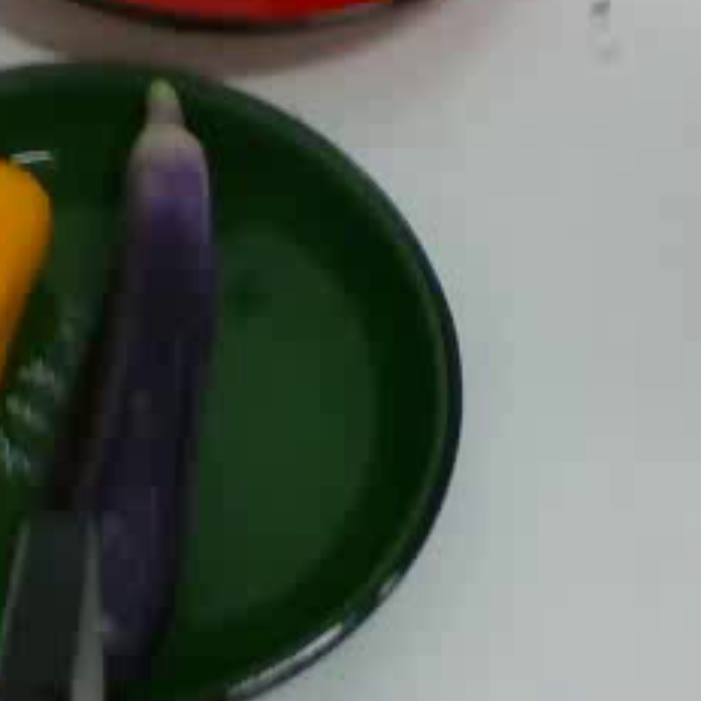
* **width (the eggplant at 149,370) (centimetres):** 3.4
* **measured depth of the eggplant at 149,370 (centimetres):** 52.2
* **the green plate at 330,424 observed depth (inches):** 21.8
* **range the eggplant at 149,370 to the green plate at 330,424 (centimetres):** 6.6
